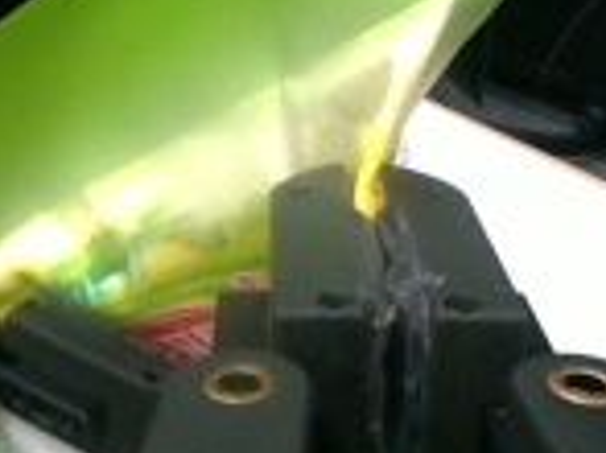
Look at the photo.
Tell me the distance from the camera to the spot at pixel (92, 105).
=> about 16 centimetres
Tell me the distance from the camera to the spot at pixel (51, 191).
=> about 17 centimetres
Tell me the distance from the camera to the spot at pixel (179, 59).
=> about 16 centimetres
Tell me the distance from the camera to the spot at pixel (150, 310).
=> about 16 centimetres
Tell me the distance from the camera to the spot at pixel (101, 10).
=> about 16 centimetres
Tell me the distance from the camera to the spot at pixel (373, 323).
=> about 8 centimetres
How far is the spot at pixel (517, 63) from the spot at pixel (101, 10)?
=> about 173 centimetres
